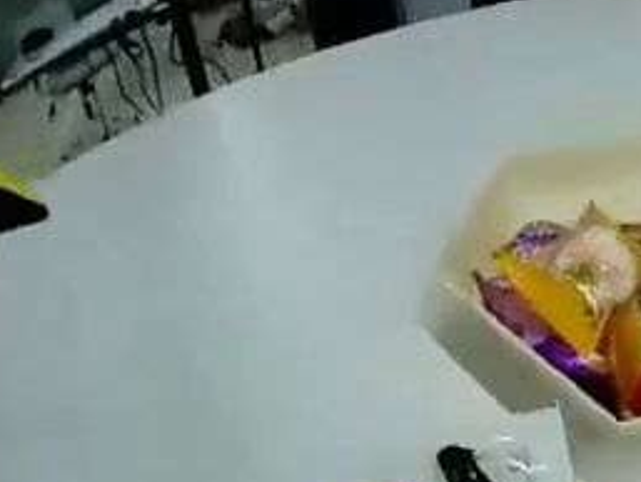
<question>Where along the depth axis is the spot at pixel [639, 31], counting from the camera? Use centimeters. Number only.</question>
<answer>56.8</answer>
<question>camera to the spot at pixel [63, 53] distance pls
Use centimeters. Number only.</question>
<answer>69.9</answer>
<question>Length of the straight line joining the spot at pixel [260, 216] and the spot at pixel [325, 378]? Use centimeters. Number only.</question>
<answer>16.4</answer>
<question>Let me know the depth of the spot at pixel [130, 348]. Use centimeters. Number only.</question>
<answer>30.3</answer>
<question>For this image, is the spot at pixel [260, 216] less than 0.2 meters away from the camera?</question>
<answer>no</answer>
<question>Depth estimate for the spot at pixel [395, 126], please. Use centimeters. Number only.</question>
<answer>45.1</answer>
